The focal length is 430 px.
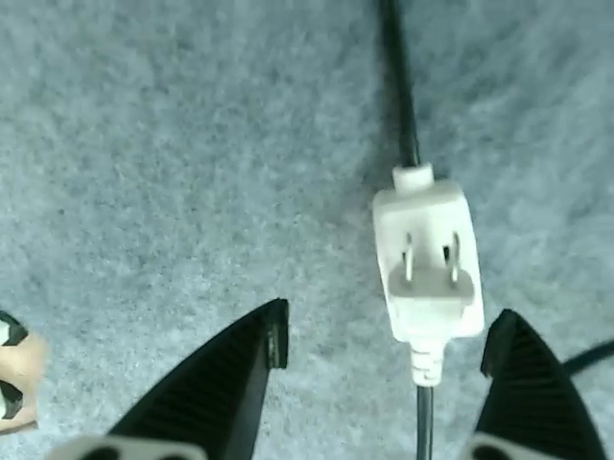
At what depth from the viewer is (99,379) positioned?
0.201 m

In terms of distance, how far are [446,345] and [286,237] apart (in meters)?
0.075

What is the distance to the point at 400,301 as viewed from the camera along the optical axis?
0.132 m

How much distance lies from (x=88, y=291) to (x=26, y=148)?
6.1 centimetres

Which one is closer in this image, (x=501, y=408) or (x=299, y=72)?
(x=501, y=408)

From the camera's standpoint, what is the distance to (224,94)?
0.442ft

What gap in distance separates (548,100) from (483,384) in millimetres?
110

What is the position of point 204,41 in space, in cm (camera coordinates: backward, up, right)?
(-12.9, 5.6, -3.4)

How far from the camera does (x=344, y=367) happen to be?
7.04 inches

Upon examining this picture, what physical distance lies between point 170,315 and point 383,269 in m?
0.094

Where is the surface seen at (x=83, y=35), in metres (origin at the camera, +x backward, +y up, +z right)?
(-0.132, 0.059, -0.072)

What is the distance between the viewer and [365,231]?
0.491 feet

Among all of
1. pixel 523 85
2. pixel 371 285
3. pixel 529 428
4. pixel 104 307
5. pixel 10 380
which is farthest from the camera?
pixel 10 380

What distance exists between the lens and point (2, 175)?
15.9 centimetres

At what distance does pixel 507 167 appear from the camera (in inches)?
5.25

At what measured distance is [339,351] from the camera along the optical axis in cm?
17.5

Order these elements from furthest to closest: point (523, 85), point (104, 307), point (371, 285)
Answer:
point (104, 307) → point (371, 285) → point (523, 85)

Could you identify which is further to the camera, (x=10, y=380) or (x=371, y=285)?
(x=10, y=380)

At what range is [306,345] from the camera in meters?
0.176

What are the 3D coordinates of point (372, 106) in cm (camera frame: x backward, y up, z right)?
(-13.1, 3.7, 1.6)

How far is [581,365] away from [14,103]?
0.729 feet

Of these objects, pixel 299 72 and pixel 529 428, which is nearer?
pixel 529 428
